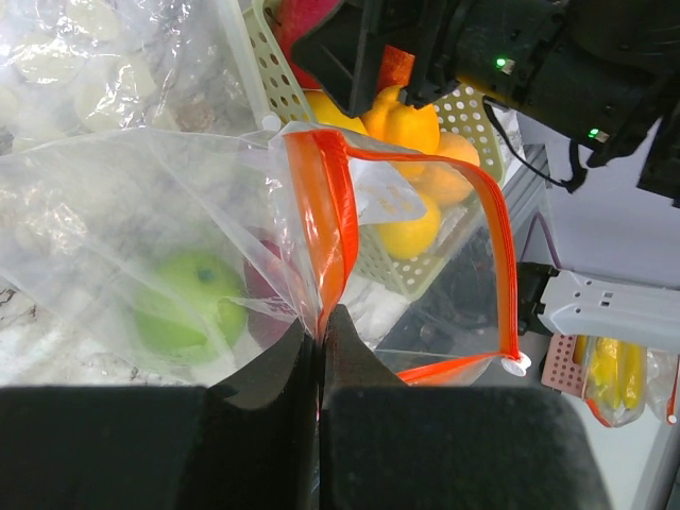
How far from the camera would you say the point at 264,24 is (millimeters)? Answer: It's roughly 255 millimeters from the lens.
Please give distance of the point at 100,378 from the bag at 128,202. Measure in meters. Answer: Just about 0.134 meters.
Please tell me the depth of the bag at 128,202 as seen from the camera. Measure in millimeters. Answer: It's roughly 282 millimeters from the lens.
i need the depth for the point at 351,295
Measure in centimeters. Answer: I'd say 46.9 centimeters.
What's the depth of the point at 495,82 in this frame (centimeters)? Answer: Somewhere near 22.5 centimeters.
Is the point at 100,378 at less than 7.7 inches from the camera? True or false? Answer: False
